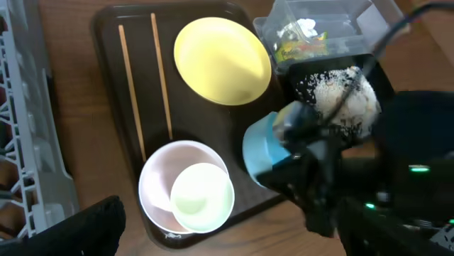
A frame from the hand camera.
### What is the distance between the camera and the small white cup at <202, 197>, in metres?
0.266m.

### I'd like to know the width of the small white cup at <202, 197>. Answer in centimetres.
7.4cm.

